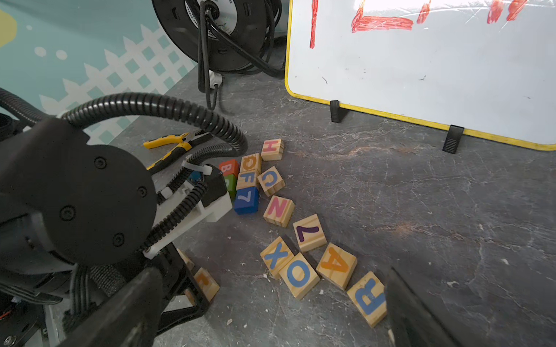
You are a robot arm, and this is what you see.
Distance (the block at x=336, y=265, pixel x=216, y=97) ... 45.2 cm
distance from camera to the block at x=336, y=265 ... 25.2 cm
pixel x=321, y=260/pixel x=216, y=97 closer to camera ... pixel x=321, y=260
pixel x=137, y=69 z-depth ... 67.6 cm
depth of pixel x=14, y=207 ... 10.2 cm
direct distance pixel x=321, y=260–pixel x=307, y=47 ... 29.3 cm
